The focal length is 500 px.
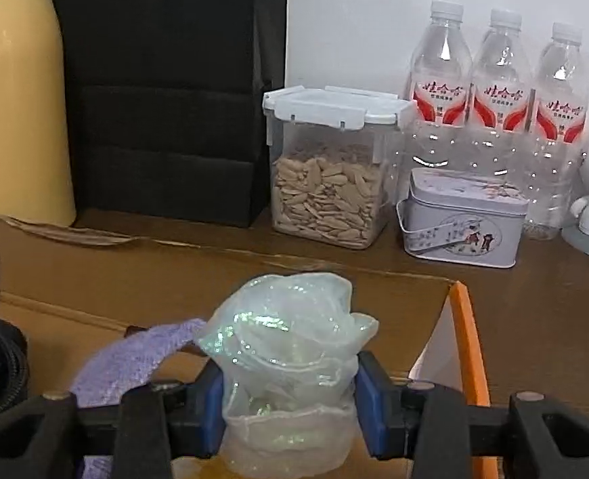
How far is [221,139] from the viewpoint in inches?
17.60

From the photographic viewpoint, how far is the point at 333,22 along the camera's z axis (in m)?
0.495

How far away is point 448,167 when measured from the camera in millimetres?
473

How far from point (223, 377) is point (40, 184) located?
1.146 ft

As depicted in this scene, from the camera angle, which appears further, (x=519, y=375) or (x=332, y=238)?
(x=332, y=238)

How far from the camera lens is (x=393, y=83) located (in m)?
0.509

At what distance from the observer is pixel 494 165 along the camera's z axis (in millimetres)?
466

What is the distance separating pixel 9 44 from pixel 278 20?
0.815 ft

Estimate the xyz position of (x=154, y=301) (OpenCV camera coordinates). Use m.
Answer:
(-0.084, 0.037, 0.293)

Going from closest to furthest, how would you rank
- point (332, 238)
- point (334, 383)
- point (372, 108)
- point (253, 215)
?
point (334, 383), point (372, 108), point (332, 238), point (253, 215)

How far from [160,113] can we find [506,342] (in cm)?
35.6

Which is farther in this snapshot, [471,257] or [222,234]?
[222,234]

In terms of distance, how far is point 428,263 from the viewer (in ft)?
1.403

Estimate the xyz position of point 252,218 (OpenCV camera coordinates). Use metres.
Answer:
(-0.040, -0.020, 0.476)

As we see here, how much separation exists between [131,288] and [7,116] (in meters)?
0.197

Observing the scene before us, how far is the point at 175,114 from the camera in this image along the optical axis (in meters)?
0.449

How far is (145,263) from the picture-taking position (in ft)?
0.925

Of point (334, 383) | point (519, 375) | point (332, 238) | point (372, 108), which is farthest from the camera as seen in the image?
point (332, 238)

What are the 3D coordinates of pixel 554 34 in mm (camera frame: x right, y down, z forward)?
(261, -206, 426)

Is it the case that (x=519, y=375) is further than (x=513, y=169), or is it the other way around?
(x=513, y=169)

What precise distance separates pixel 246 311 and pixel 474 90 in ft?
1.324

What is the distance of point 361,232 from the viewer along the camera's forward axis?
434 mm

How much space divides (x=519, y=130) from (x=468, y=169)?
66 millimetres
